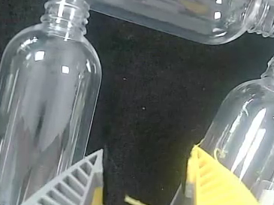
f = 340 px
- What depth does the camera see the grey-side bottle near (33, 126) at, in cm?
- 13.5 cm
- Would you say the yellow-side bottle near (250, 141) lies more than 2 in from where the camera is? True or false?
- true
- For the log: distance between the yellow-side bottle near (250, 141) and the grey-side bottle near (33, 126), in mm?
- 89 mm
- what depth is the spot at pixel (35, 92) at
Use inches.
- 5.3 in
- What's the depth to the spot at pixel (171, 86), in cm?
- 17.7 cm
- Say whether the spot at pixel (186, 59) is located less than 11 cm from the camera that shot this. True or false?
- false
